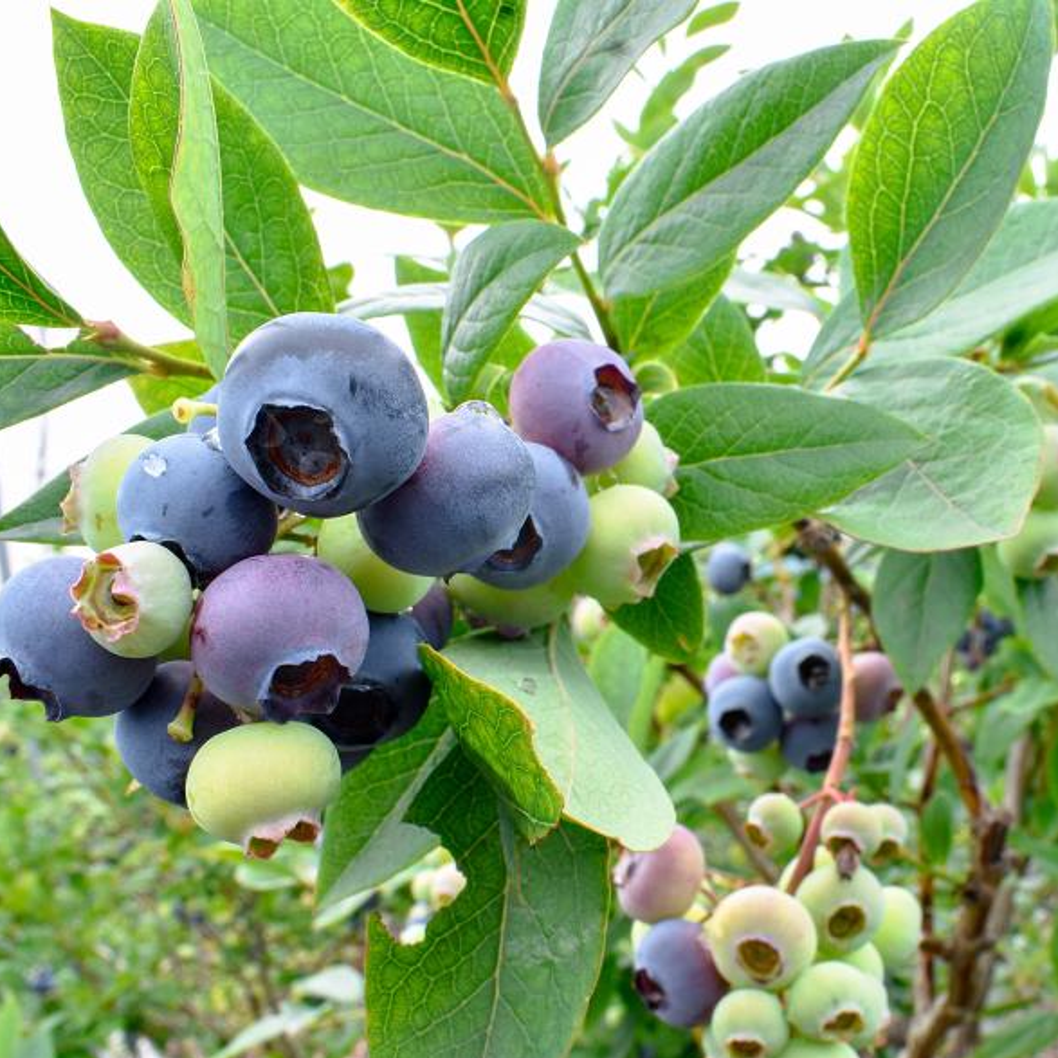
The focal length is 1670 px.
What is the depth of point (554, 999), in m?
0.148
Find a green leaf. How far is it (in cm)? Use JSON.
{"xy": [485, 995], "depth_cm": 14.9}
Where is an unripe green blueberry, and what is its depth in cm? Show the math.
Position in the image: (262, 784)
Edges: (184, 802), (339, 765)
Apparent size = √((339 − 184)² + (802 − 765)²) = 159 px
Physical size ≈ 1.2 cm
Distance = focal length × physical size ÷ apparent size = 1670 × 1.2 ÷ 159 = 12.6 cm
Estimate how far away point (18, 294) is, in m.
0.149
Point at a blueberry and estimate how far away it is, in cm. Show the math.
Position in the image: (321, 413)
Edges: (226, 372), (419, 458)
Apparent size = √((419 − 226)² + (458 − 372)²) = 211 px
Physical size ≈ 1.6 cm
Distance = focal length × physical size ÷ apparent size = 1670 × 1.6 ÷ 211 = 12.7 cm
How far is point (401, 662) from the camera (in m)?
0.141
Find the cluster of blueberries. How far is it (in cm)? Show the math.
Position in the image: (325, 557)
Edges: (15, 696), (640, 413)
Apparent size = √((640 − 15)² + (696 − 413)²) = 686 px
Physical size ≈ 5.4 cm
Distance = focal length × physical size ÷ apparent size = 1670 × 5.4 ÷ 686 = 13.1 cm
